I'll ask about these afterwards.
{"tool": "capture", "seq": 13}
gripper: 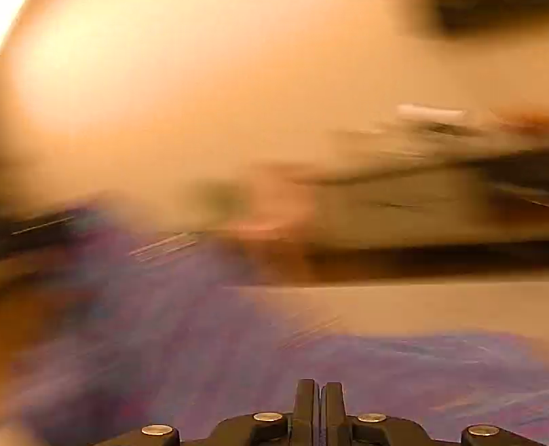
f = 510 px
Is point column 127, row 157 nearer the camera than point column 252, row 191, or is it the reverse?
Point column 252, row 191.
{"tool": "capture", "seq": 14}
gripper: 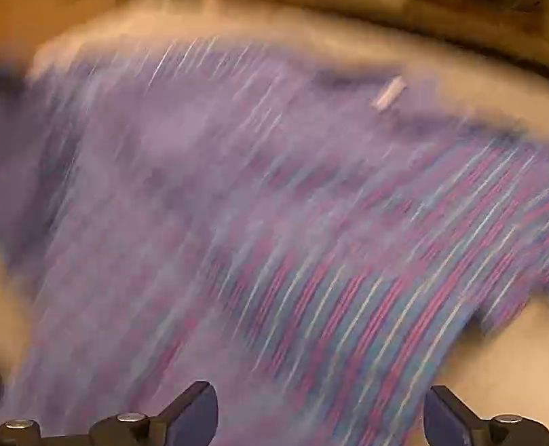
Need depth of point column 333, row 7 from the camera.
1.95 m.
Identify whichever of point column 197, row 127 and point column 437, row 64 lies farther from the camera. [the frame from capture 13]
Point column 197, row 127.
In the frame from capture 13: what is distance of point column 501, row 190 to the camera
1.62 m.
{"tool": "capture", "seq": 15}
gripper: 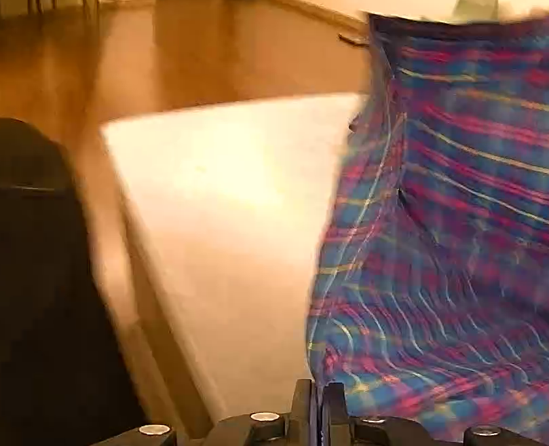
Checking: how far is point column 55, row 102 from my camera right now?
2.15 m.
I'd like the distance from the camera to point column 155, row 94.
2.23 m.
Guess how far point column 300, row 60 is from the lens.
2.78 m.
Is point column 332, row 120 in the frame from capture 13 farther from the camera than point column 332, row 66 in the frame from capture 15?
Nope.
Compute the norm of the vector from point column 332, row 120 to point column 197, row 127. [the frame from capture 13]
0.88 m.
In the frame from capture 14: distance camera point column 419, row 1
1.63 m.
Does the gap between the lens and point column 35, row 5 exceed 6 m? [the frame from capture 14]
Nope.
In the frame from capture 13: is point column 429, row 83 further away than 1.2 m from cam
Yep.
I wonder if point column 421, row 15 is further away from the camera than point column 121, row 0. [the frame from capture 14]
Nope.
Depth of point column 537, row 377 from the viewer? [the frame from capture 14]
0.28 m.
